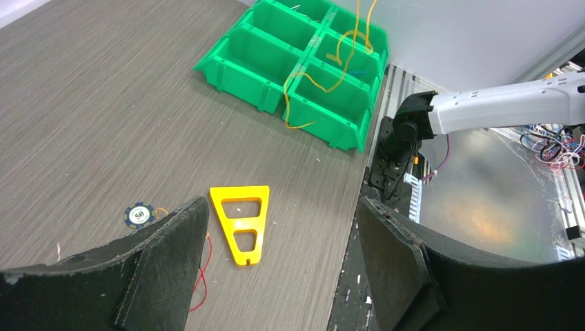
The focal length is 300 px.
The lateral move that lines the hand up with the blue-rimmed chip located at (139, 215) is 0.219 metres left.
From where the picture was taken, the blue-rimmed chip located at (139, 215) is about 0.431 metres away.
